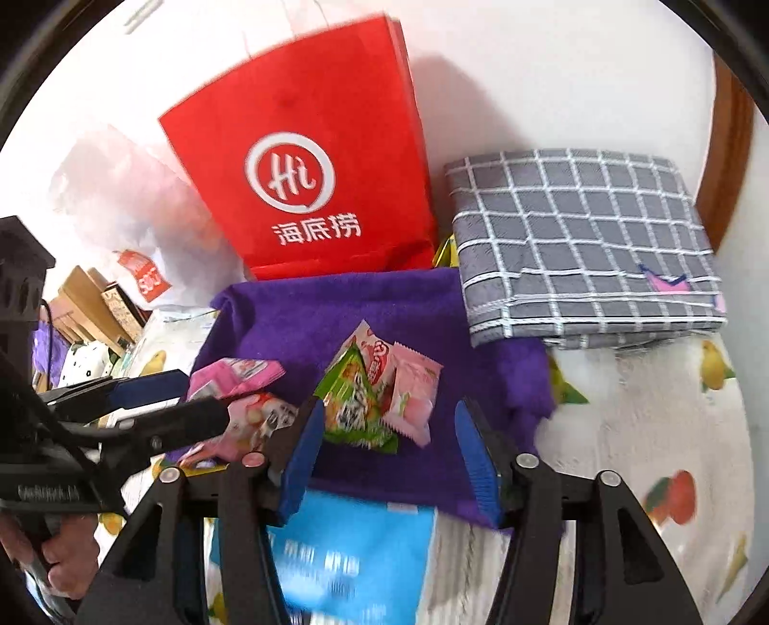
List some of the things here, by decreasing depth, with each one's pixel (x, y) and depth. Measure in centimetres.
purple cloth: [301, 324], 31.9 cm
gray plaid cloth: [567, 248], 23.6 cm
pink snack packet: [379, 361], 23.5 cm
pink snack packet: [225, 377], 22.3 cm
pink snack packet: [415, 389], 21.0 cm
red paper bag: [307, 155], 20.7 cm
green snack packet: [353, 414], 19.3 cm
pink snack packet: [254, 418], 18.7 cm
blue package: [363, 563], 12.6 cm

